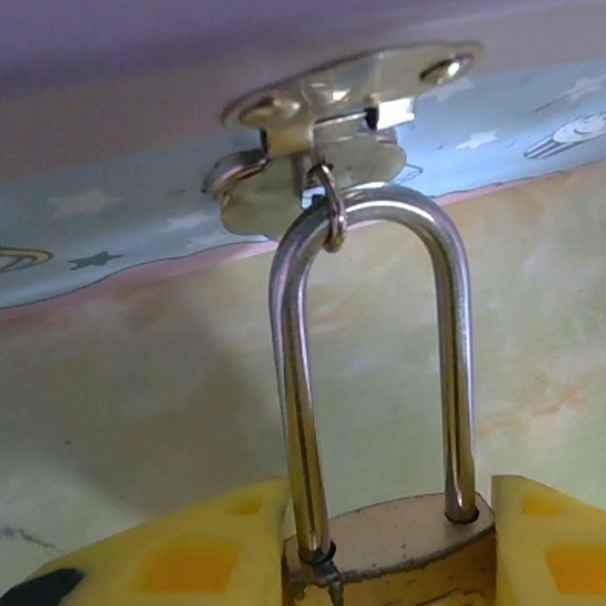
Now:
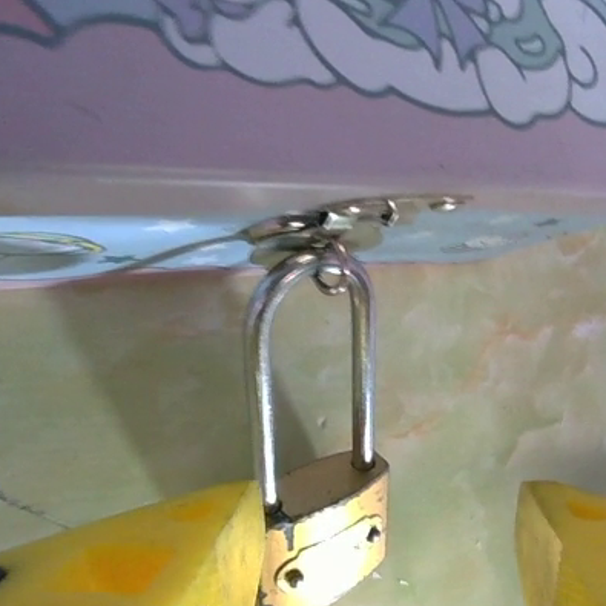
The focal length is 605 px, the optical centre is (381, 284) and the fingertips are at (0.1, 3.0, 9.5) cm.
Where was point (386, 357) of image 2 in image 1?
[510, 319]
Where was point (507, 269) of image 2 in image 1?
out of view
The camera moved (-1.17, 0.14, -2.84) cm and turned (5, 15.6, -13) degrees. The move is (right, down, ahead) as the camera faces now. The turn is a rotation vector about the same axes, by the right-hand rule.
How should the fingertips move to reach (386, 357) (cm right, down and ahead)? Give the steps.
In image 1: (510, 319)
Lens distortion: small
Corrected for the turn = (510, 319) rotated by (-5, -15.6, 13) degrees = (328, 381)
Shift in x = 328 - 386 = -58 px
Pixels from centre = 328 - 381 = -53 px
Depth = (focal length * move right - pixels from centre * move ahead) / shift = (605 * (-1.17) - (-53) * (-2.84)) / (-58) = (-707.85 - 150.52) / (-58) = -858.37 / (-58) = 14.8 cm
Right of the camera = (x - centre x) * depth / focal length = (386 - 381) * 14.8 / 605 = 0.1 cm
Down from the camera = (y - centre y) * depth / focal length = (357 - 284) * 14.8 / 605 = 1.8 cm
From the fingertips = (right, down, depth) - fingertips = (0.1, 1.8, 14.8) - (0.1, 3.0, 9.5) = (0.0, -1.2, 5.3) cm
Between the fingers? no
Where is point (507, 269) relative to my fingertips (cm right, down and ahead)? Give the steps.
In image 1: out of view, so can't triangulate
Estimated depth: about 18.0 cm
Right of the camera = (x - centre x) * depth / focal length = (507 - 381) * 18.0 / 605 = 3.7 cm
Down from the camera = (y - centre y) * depth / focal length = (269 - 284) * 18.0 / 605 = -0.4 cm
From the fingertips = (right, down, depth) - fingertips = (3.7, -0.4, 18.0) - (0.1, 3.0, 9.5) = (3.6, -3.4, 8.5) cm
Between the fingers? no
